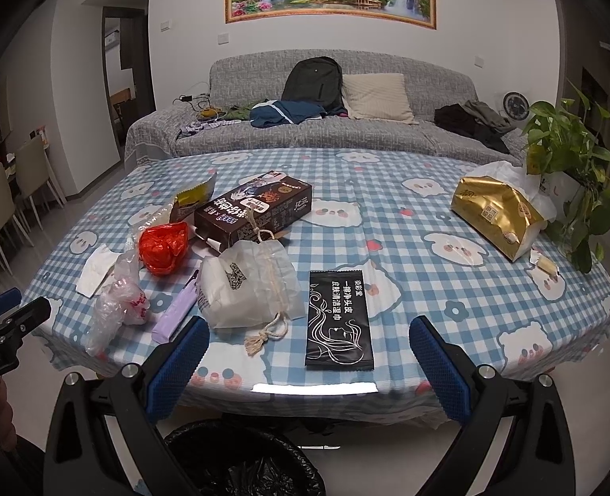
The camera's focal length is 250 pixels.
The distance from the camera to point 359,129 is 100 cm.
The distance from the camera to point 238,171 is 52 cm.
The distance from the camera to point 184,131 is 107 cm.
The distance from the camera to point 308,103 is 120 cm.
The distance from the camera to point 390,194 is 43 cm.
